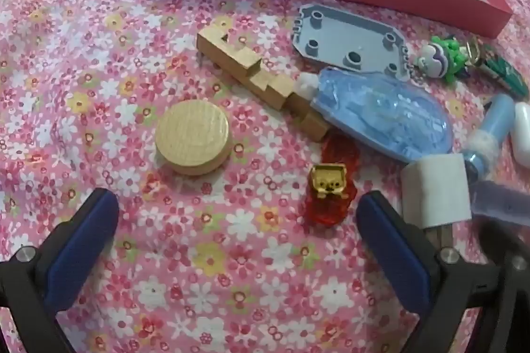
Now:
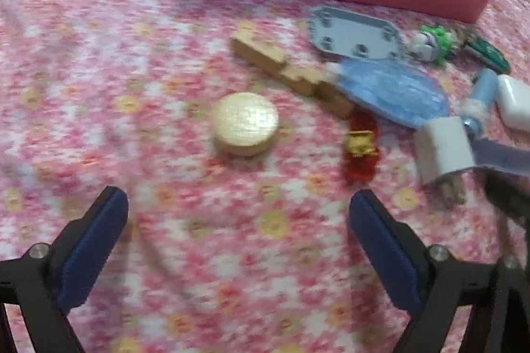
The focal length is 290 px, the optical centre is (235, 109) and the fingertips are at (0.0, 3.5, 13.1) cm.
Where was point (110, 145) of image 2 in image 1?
[55, 146]
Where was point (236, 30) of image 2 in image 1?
[209, 25]
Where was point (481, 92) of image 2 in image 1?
[493, 124]
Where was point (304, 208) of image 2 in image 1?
[247, 247]
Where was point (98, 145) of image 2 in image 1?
[44, 144]
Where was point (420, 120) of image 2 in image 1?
[414, 153]
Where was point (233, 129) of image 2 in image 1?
[178, 142]
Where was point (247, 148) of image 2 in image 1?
[189, 168]
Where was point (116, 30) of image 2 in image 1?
[86, 19]
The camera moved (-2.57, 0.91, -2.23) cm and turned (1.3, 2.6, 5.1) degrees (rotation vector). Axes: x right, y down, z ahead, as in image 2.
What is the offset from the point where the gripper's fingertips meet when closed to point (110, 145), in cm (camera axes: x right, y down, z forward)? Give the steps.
In image 1: (55, 146)
Lens distortion: too large to triangulate
Depth ≈ 13.8 cm
Right of the camera ≈ -6.4 cm
Down from the camera ≈ 1.9 cm
From the fingertips = (right, down, depth) − fingertips = (-6.4, 1.9, 13.8) − (0.0, 3.5, 13.1) = (-6.4, -1.6, 0.7) cm
If I closed now, would that point be between the fingertips? no
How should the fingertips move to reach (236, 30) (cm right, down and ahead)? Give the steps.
In image 1: (209, 25)
Lens distortion: small
With the camera's turn undone = (209, 25) rotated by (-1.3, -2.6, -5.1) degrees = (189, 35)
Parallax in x = 189 − 236 = -47 px
Pixels from centre = 189 − 235 = -46 px
Depth = (focal length × move right − pixels from centre × move ahead) ÷ parallax = (290 × (-2.57) − (-46) × (-2.23)) ÷ (-47) = (-745.3 − 102.58) ÷ (-47) = -847.88 ÷ (-47) = 18.0 cm
Right of the camera ≈ 0.1 cm
Down from the camera ≈ -5.1 cm
From the fingertips = (right, down, depth) − fingertips = (0.1, -5.1, 18.0) − (0.0, 3.5, 13.1) = (0.1, -8.6, 4.9) cm
If I closed now, would that point be between the fingertips? no
